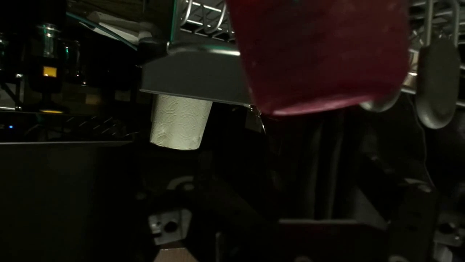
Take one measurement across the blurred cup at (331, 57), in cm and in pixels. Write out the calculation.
Physical size ≈ 5.7 cm
Edges: (241, 57), (408, 57)
Size in pixels = 408 - 241 = 167 px
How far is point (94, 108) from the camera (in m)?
1.491
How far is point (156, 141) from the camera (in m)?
0.653
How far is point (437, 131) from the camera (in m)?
0.315
